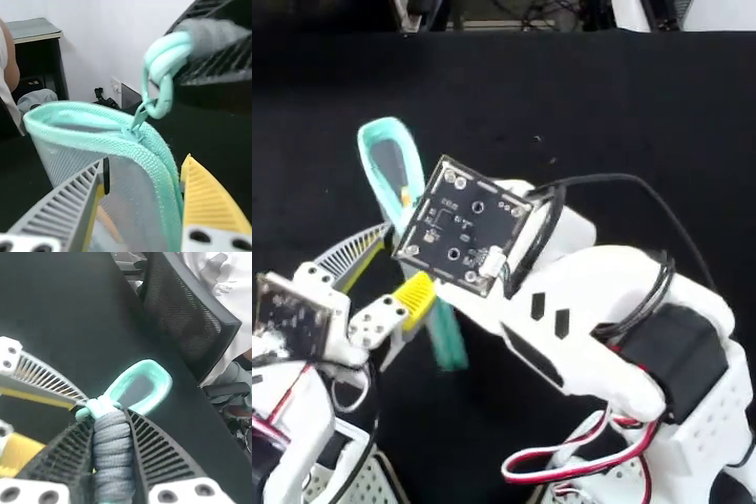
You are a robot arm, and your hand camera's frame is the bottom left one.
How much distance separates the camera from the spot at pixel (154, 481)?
8.1 cm
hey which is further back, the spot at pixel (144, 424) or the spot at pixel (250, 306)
The spot at pixel (250, 306)
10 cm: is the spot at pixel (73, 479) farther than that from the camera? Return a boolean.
False
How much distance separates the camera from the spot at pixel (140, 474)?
8.5 cm
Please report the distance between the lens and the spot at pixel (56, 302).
49.4 cm
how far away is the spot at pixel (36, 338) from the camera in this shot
43.5 cm
